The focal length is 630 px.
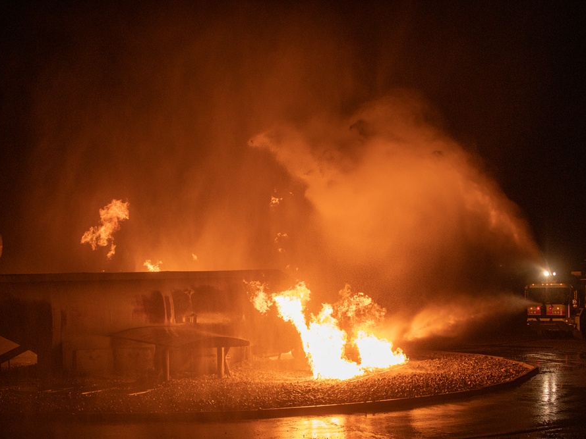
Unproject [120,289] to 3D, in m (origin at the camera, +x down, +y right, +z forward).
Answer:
(2.04, -5.03, 18.43)

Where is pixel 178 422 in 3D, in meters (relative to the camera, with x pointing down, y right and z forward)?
(3.82, -2.14, 11.86)

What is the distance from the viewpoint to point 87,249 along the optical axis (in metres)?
39.5

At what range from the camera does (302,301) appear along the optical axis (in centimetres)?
1984

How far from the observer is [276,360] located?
68.1 ft

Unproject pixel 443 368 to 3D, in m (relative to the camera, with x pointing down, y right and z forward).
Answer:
(4.31, 4.34, 18.16)

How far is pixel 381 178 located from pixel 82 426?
1728 cm

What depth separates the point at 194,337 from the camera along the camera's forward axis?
55.6ft

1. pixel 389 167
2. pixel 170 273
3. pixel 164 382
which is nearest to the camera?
pixel 164 382

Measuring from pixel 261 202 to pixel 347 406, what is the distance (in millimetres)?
26460

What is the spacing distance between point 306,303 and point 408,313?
2310cm

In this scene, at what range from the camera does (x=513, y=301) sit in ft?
148

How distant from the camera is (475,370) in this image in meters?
17.8

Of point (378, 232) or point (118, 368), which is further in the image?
point (378, 232)

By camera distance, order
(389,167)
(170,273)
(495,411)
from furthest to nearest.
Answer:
(389,167) → (170,273) → (495,411)

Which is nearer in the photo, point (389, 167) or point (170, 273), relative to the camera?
point (170, 273)

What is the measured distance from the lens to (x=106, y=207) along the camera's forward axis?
35.0 metres

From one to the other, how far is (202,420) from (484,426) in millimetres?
5121

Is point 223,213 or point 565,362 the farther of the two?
point 223,213

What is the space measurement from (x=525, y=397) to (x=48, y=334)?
1237cm

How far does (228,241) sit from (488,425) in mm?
30386

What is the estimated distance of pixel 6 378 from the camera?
1733 cm

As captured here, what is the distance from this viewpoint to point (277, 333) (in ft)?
66.9
